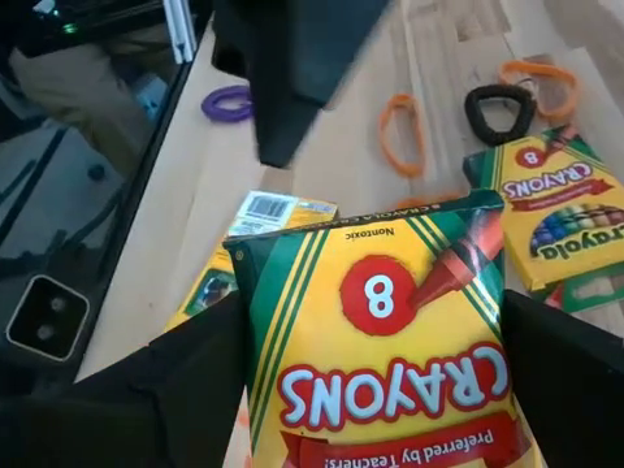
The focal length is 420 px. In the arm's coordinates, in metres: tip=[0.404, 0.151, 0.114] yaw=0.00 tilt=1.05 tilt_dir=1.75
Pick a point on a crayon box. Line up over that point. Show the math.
Crayon box: at (381, 324)
Where the gripper would land: (382, 303)
Gap right in the image ≈ 0.002 m
Gap up in the image ≈ -0.011 m
Image right, in the arm's axes = (cos(yaw), sin(yaw)) = (cos(0.00), sin(0.00)) = (1.000, 0.000)
Image up, in the arm's axes = (-sin(yaw), cos(yaw)) = (0.000, 1.000)
Move = gap right × image right + gap up × image up = 0.002 × (1.000, 0.000) + (-0.011) × (0.000, 1.000) = (0.002, -0.011) m
Target = tip + move = (0.404, 0.151) + (0.002, -0.011) = (0.406, 0.140) m
Distance to move = √(0.002² + (-0.011)²) = 0.011 m
Lined up already (within 0.02 m)? 0.011 < 0.02, so yes
